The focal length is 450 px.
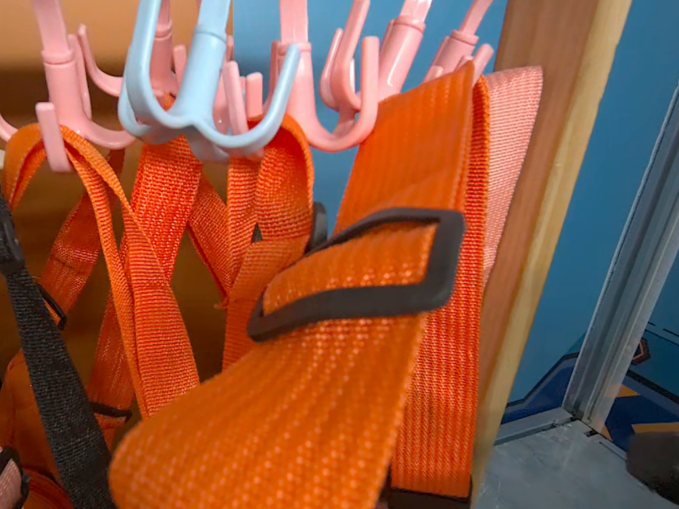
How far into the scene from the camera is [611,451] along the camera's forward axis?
765mm

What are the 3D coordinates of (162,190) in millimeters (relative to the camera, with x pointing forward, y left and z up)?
(178, 73, 25)

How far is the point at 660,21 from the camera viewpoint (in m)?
0.644

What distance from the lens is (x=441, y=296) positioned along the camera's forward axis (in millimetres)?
95

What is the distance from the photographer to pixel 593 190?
27.70 inches

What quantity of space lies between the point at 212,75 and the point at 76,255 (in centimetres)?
14.9

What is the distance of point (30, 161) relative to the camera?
0.150 meters

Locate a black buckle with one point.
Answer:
(358, 307)

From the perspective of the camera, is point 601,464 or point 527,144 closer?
point 527,144

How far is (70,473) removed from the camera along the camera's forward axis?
0.595 ft

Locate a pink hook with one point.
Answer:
[454,51]

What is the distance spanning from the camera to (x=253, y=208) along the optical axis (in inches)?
7.18

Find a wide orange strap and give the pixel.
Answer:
(316, 409)

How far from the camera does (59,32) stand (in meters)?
0.147

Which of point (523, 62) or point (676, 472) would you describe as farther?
point (523, 62)

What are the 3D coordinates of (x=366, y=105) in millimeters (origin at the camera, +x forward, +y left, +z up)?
(179, -7, 51)

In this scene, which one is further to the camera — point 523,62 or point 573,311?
point 573,311

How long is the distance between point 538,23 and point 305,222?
0.138 metres

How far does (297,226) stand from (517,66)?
135 millimetres

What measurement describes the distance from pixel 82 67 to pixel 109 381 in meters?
0.155
